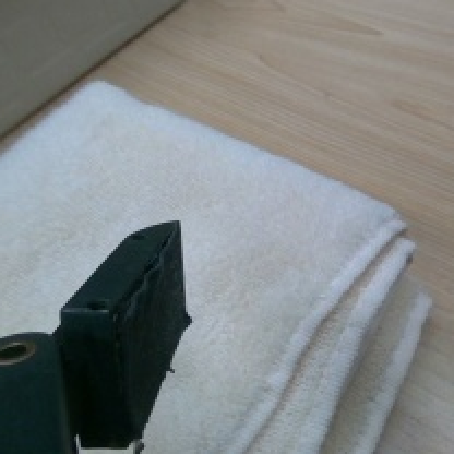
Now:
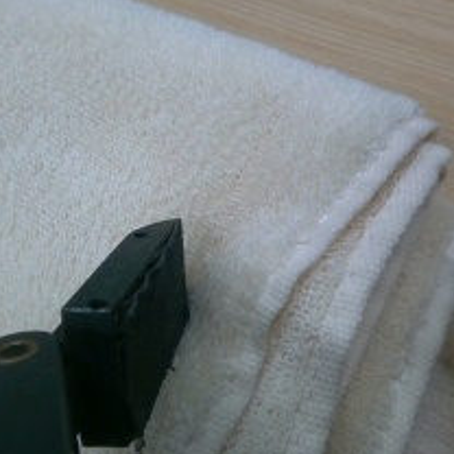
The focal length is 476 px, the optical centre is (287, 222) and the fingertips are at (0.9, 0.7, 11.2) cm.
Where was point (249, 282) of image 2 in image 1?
[286, 323]
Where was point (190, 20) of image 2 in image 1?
[245, 143]
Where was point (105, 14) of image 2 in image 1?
[185, 135]
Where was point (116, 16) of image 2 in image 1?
[192, 137]
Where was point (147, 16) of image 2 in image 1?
[213, 138]
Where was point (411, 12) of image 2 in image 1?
[399, 125]
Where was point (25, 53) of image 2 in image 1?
[127, 157]
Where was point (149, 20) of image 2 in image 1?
[215, 142]
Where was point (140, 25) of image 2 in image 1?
[209, 144]
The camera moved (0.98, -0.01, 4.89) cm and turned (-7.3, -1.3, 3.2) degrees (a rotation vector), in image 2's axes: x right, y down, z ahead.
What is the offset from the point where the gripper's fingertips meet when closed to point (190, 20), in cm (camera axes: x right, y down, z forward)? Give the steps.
Same point in image 1: (245, 143)
Lens distortion: small
Corrected for the turn = (245, 143) rotated by (7.3, 1.3, -3.2) degrees = (249, 81)
Parallax in y = 81 - 20 = 61 px
Pixels from centre = 81 - 222 = -141 px
Depth = (focal length × move down - pixels from centre × move ahead) / parallax = (476 × (-0.01) - (-141) × 4.89) / 61 = (-4.76 - (-689.49)) / 61 = 684.73 / 61 = 11.2 cm
Right of the camera = (x - centre x) × depth / focal length = (190 - 287) × 11.2 / 476 = -2.3 cm
Down from the camera = (y - centre y) × depth / focal length = (20 - 222) × 11.2 / 476 = -4.8 cm
From the fingertips = (right, down, depth) - fingertips = (-2.3, -4.8, 11.2) - (0.9, 0.7, 11.2) = (-3.2, -5.5, 0.0) cm
If I closed now, would that point be between the fingertips? no
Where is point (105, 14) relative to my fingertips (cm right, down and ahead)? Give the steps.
Same point in image 1: (185, 135)
Lens distortion: small
Corrected for the turn = (185, 135) rotated by (7.3, 1.3, -3.2) degrees = (187, 77)
Parallax in x = 187 - 105 = 82 px
Pixels from centre = 187 - 287 = -100 px
Depth = (focal length × move right - pixels from centre × move ahead) / parallax = (476 × 0.98 - (-100) × 4.89) / 82 = (466.48 - (-489)) / 82 = 955.48 / 82 = 11.7 cm
Right of the camera = (x - centre x) × depth / focal length = (105 - 287) × 11.7 / 476 = -4.5 cm
Down from the camera = (y - centre y) × depth / focal length = (14 - 222) × 11.7 / 476 = -5.1 cm
From the fingertips = (right, down, depth) - fingertips = (-4.5, -5.1, 11.7) - (0.9, 0.7, 11.2) = (-5.4, -5.8, 0.5) cm
If I closed now, would that point be between the fingertips? no
